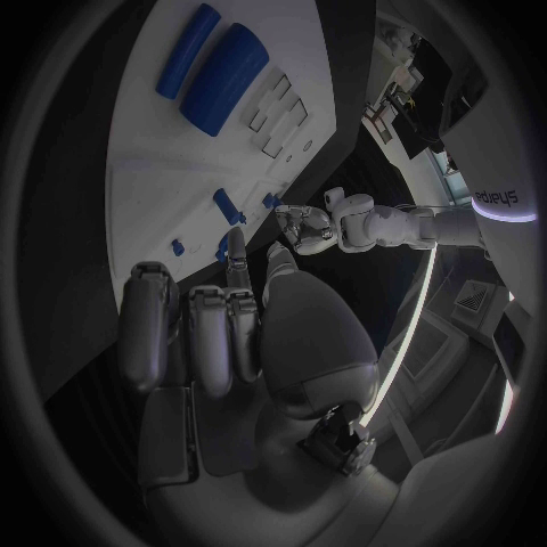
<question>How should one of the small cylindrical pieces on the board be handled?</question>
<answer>It should be gripped gently but securely around its sides with the fingertips and lifted straight away from the surface.</answer>
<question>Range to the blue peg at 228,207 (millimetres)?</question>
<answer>190 millimeters.</answer>
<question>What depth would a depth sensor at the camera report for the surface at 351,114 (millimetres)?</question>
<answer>277 millimeters.</answer>
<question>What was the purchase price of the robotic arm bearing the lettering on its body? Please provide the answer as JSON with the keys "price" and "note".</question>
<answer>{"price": null, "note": "The purchase price cannot be determined from the photo."}</answer>
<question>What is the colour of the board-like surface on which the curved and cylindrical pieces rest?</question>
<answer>The surface is white.</answer>
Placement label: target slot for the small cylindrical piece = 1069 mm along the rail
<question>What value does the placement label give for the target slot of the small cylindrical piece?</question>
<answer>The placement label gives a value of 1069 mm along the rail.</answer>
